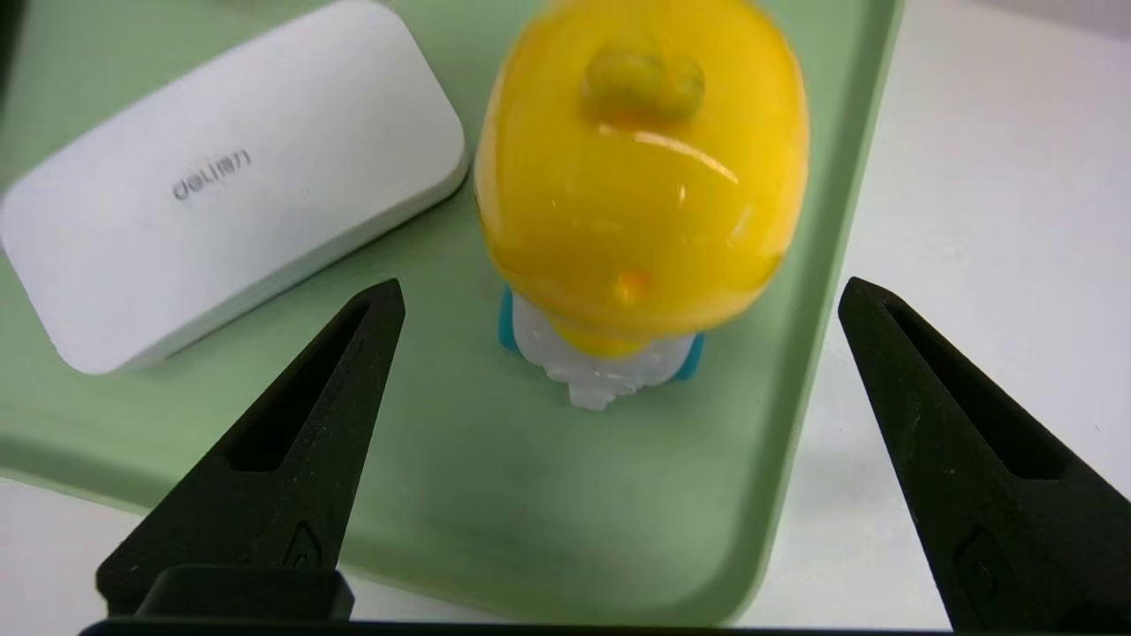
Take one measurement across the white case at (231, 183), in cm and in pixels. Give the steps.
True size ≈ 12.8 cm
Edge pixels: (30, 298), (430, 71)
Size in pixels = √((430 - 30)² + (298 - 71)²) = 460 px
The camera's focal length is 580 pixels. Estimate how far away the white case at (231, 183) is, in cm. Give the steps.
Distance = focal length · true size / size in pixels = 580 · 12.8 / 460 = 16.1 cm
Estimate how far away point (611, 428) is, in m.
0.178
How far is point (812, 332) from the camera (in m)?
0.174
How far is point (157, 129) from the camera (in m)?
0.154
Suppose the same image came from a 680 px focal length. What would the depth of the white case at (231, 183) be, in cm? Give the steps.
Distance = focal length · true size / size in pixels = 680 · 12.8 / 460 = 18.9 cm
